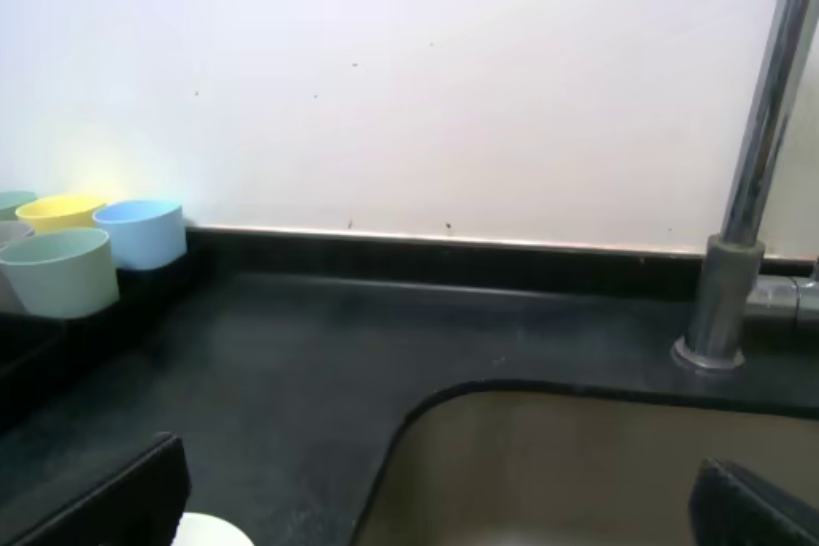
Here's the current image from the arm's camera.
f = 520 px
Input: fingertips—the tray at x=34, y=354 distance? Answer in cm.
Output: 37.1
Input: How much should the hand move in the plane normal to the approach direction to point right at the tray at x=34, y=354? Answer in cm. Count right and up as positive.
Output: (-27.8, -13.0)
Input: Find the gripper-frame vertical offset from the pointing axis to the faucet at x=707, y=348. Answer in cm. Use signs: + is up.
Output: -13.9
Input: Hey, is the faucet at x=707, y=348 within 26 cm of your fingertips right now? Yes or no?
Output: no
